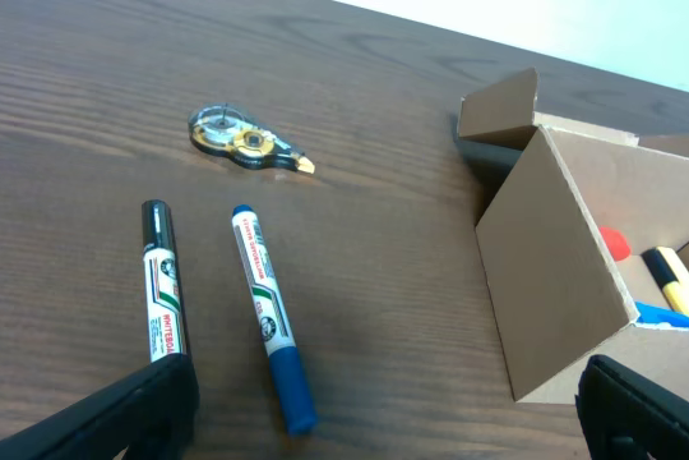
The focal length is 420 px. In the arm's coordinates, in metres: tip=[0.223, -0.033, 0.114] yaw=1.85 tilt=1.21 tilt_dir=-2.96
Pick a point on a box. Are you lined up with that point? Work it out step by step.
Box: pixel (678, 189)
Where the gripper would land if lowered straight down: below the image
Gap right in the image ≈ 0.233 m
Gap up in the image ≈ 0.186 m
Image right, in the arm's axes = (cos(yaw), sin(yaw)) = (cos(1.85), sin(1.85)) = (-0.276, 0.961)
Image up, in the arm's axes = (-sin(yaw), cos(yaw)) = (-0.961, -0.276)
Move = gap right · image right + gap up · image up = 0.233 · (-0.276, 0.961) + 0.186 · (-0.961, -0.276) = (-0.243, 0.173) m
Target = tip + move = (0.223, -0.033) + (-0.243, 0.173) = (-0.020, 0.140) m
Length of the move = √((-0.243)² + 0.173²) = 0.298 m
Lined up (within 0.02 m)? 0.298 ≥ 0.02, so no
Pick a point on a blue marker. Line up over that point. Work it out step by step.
Blue marker: pixel (272, 317)
Where the gripper would land if lowered straight down: below the image
Gap right in the image ≈ -0.030 m
Gap up in the image ≈ 0.073 m
Image right, in the arm's axes = (cos(yaw), sin(yaw)) = (cos(1.85), sin(1.85)) = (-0.276, 0.961)
Image up, in the arm's axes = (-sin(yaw), cos(yaw)) = (-0.961, -0.276)
Move = gap right · image right + gap up · image up = -0.030 · (-0.276, 0.961) + 0.073 · (-0.961, -0.276) = (-0.062, -0.049) m
Target = tip + move = (0.223, -0.033) + (-0.062, -0.049) = (0.161, -0.082) m
Length of the move = √((-0.062)² + (-0.049)²) = 0.079 m
Lined up before moving (within 0.02 m)? 0.079 ≥ 0.02, so no
